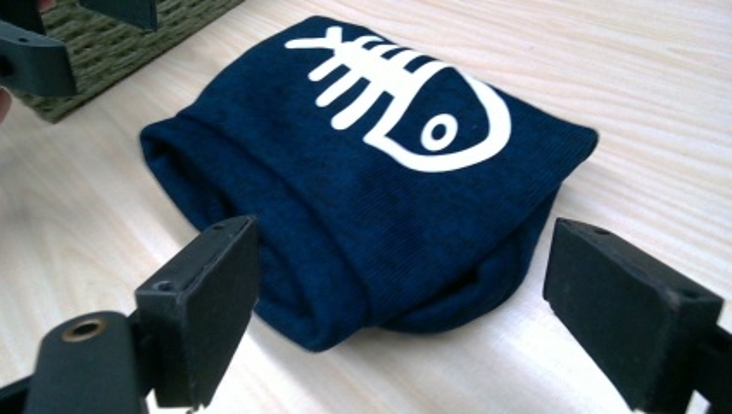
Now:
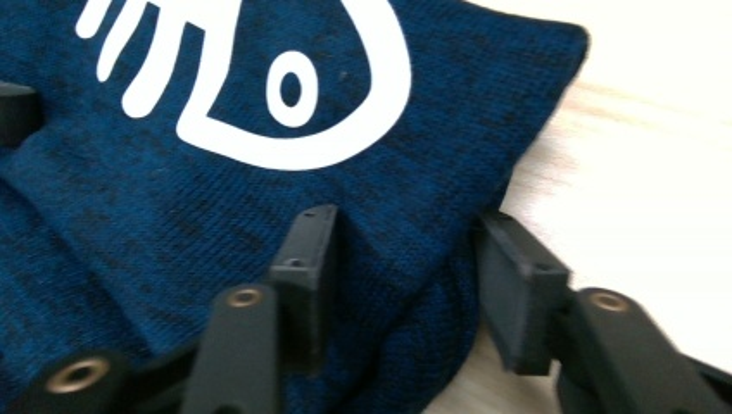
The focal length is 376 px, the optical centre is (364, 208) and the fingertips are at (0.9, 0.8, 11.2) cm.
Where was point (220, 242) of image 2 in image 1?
[379, 196]
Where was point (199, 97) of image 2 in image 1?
[381, 127]
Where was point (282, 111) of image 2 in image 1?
[429, 142]
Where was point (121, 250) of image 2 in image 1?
[333, 196]
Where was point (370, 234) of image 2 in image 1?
[482, 203]
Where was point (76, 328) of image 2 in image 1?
[307, 238]
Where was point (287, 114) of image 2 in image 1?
[432, 144]
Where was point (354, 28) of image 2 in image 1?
[484, 108]
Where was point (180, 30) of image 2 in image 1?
[379, 93]
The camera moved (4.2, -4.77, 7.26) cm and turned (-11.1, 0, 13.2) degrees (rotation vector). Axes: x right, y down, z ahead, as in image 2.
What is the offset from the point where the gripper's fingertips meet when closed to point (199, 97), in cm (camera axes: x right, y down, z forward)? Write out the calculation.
In image 1: (381, 127)
Lens distortion: small
Corrected for the turn = (381, 127) rotated by (11.1, 0, -13.2) degrees = (353, 45)
Disparity in x = 353 - 199 = 154 px
Pixels from centre = 353 - 364 = -11 px
Depth = (focal length × move right - pixels from centre × move ahead) / disparity = (376 × 4.2 - (-11) × 7.26) / 154 = (1579.2 - (-79.86)) / 154 = 1659.06 / 154 = 10.8 cm
Right of the camera = (x - centre x) × depth / focal length = (199 - 364) × 10.8 / 376 = -4.7 cm
Down from the camera = (y - centre y) × depth / focal length = (97 - 208) × 10.8 / 376 = -3.2 cm
Offset = (right, down, depth) - fingertips = (-4.7, -3.2, 10.8) - (0.9, 0.8, 11.2) = (-5.6, -4.0, -0.4) cm
Would the fingertips close on that exact spot? no
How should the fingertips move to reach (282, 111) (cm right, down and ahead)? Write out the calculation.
In image 1: (429, 142)
Lens distortion: small
Corrected for the turn = (429, 142) rotated by (11.1, 0, -13.2) degrees = (406, 50)
Disparity in x = 406 - 282 = 124 px
Pixels from centre = 406 - 364 = 42 px
Depth = (focal length × move right - pixels from centre × move ahead) / disparity = (376 × 4.2 - 42 × 7.26) / 124 = (1579.2 - 304.92) / 124 = 1274.28 / 124 = 10.3 cm
Right of the camera = (x - centre x) × depth / focal length = (282 - 364) × 10.3 / 376 = -2.2 cm
Down from the camera = (y - centre y) × depth / focal length = (111 - 208) × 10.3 / 376 = -2.7 cm
Offset = (right, down, depth) - fingertips = (-2.2, -2.7, 10.3) - (0.9, 0.8, 11.2) = (-3.1, -3.5, -0.9) cm
Would the fingertips close on that exact spot? no
